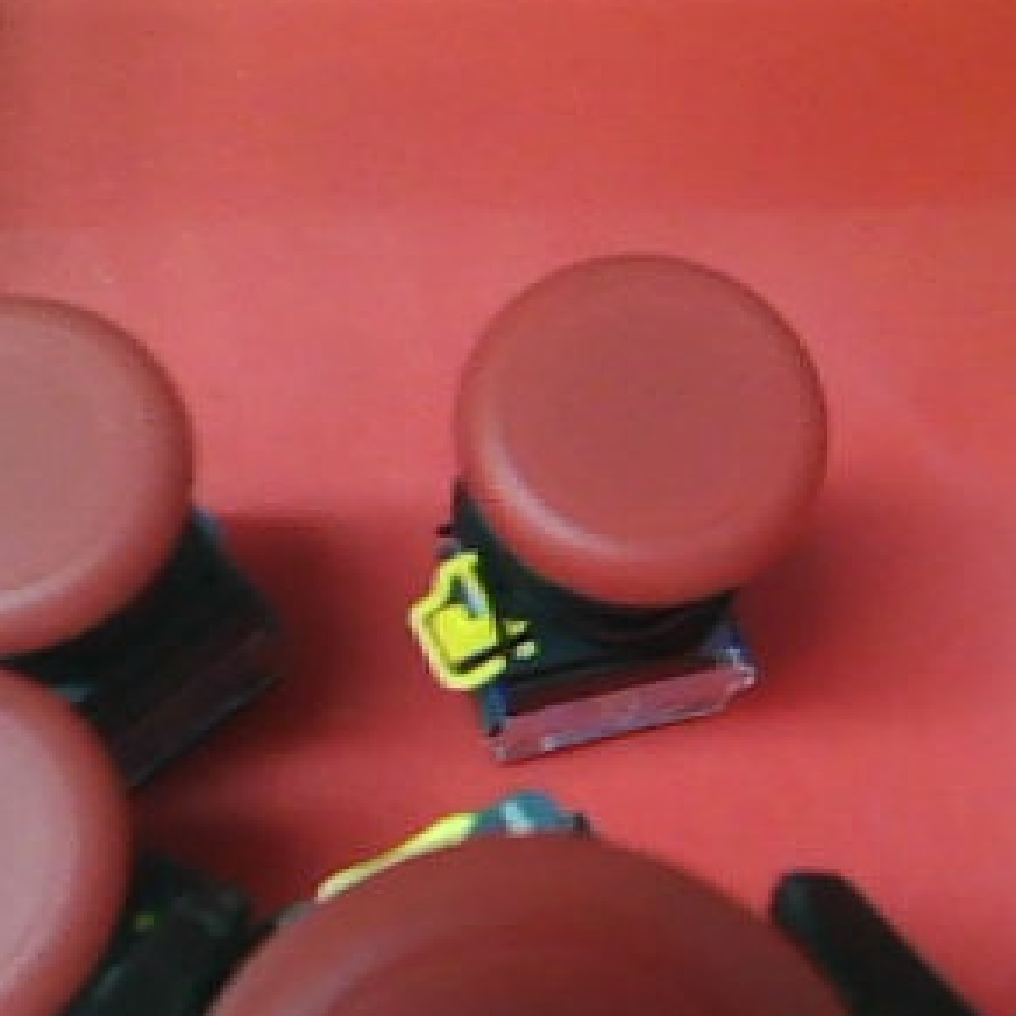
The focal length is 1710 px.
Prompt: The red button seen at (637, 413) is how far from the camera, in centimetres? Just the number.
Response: 17.5

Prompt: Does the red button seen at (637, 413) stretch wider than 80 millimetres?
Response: nope

